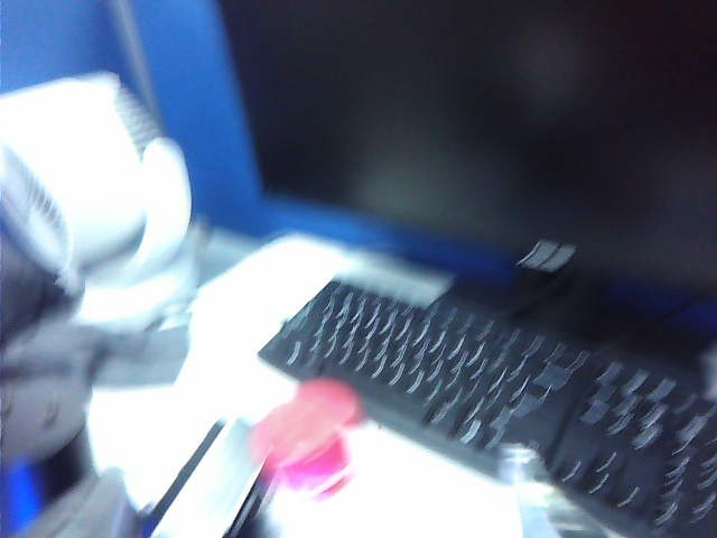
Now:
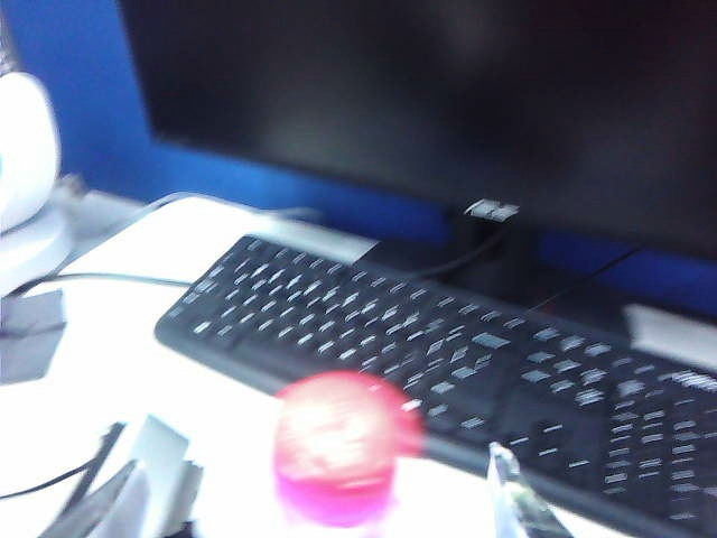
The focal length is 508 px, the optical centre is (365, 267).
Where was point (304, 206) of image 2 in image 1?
[390, 250]
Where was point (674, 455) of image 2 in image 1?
out of view
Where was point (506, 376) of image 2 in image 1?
[564, 415]
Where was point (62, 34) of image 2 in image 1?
[194, 111]
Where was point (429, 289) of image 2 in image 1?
[494, 331]
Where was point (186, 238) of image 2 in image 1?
[286, 279]
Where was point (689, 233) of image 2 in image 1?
out of view
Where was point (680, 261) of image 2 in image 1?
out of view
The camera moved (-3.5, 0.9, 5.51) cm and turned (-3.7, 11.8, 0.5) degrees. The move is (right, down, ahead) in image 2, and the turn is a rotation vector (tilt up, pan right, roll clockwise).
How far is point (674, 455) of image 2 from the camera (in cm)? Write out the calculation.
Match in image 1: out of view, so can't triangulate
Estimated depth ≈ 33.6 cm
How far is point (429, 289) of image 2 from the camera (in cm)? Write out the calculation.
Match in image 1: (494, 331)
Lens distortion: small
Without the rotation = (494, 331) rotated by (3.7, -11.8, -0.5) degrees = (387, 296)
Shift in x = 387 - 429 = -42 px
Pixels from centre = 387 - 365 = 22 px
Depth = (focal length · move right - pixels from centre · move ahead) / shift = (508 · (-3.5) - 22 · 5.51) / (-42) = (-1778 - 121.22) / (-42) = -1899.22 / (-42) = 45.2 cm
